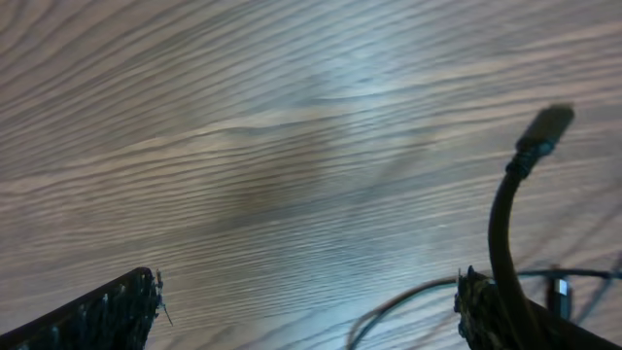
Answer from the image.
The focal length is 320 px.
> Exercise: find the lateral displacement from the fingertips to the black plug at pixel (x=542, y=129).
Something like 169 mm to the right.
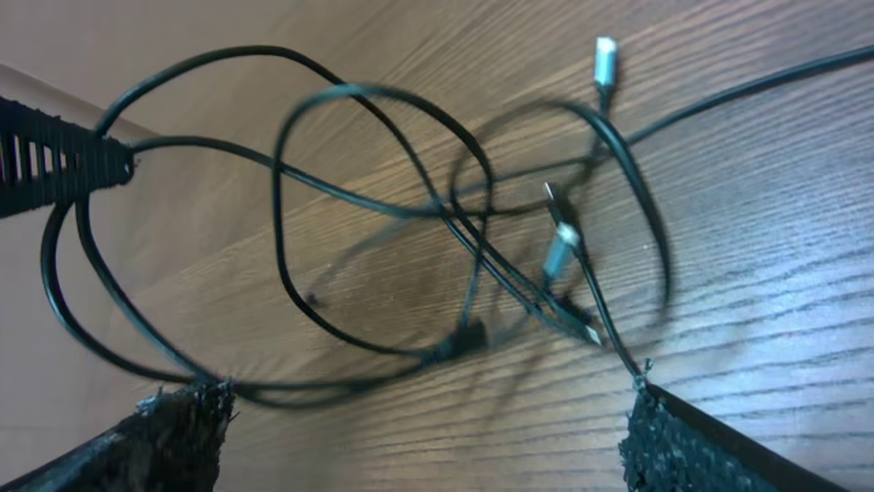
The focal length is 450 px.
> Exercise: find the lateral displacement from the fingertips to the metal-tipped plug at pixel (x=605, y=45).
Something like 112 mm to the right.
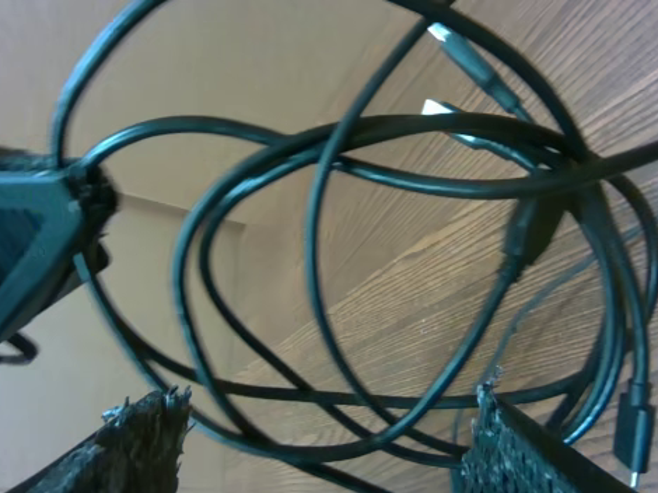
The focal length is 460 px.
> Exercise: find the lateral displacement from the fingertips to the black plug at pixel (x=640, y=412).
Something like 90 mm to the right.
